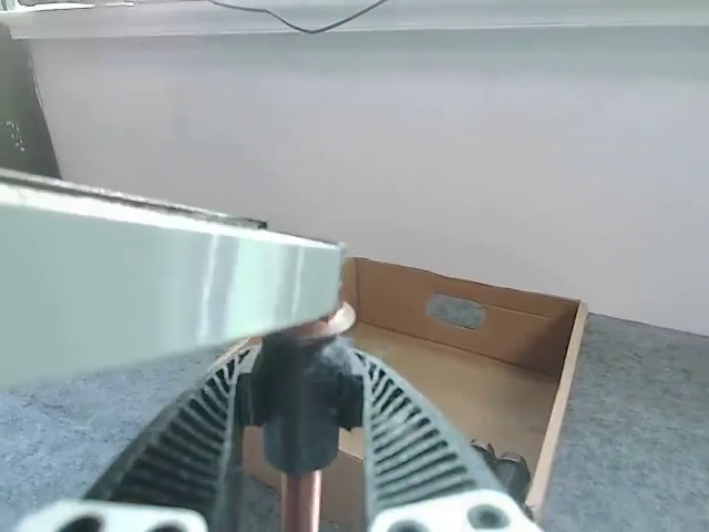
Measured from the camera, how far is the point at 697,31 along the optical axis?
0.339 meters

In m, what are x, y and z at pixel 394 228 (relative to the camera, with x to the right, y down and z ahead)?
(0.051, -0.033, 0.518)

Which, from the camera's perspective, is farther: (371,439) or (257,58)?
(257,58)

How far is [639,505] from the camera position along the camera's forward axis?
279mm

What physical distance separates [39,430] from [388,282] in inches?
11.49

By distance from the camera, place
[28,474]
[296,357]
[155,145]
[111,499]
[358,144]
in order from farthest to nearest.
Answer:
[155,145]
[358,144]
[28,474]
[296,357]
[111,499]

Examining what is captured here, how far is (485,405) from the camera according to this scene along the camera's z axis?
1.187 ft

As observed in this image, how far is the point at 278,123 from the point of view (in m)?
0.532

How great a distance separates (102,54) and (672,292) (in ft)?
2.147

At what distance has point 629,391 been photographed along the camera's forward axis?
37.3 cm

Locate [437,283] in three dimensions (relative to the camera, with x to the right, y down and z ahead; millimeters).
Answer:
(74, 18, 407)

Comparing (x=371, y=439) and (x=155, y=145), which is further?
(x=155, y=145)

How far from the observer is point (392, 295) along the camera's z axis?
0.432 metres

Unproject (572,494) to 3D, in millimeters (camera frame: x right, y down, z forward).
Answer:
(130, 134, 289)

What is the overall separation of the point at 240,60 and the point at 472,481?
51.8 cm

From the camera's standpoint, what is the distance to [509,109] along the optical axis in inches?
16.65

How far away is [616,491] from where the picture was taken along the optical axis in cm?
28.9

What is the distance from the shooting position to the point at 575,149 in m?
0.411

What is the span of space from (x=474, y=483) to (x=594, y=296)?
1.384ft

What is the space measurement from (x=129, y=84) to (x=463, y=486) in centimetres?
64.4

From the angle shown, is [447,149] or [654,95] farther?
[447,149]

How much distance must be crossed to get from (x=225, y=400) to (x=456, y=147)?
1.305ft

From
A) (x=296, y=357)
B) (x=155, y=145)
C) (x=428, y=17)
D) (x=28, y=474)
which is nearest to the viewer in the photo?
(x=296, y=357)
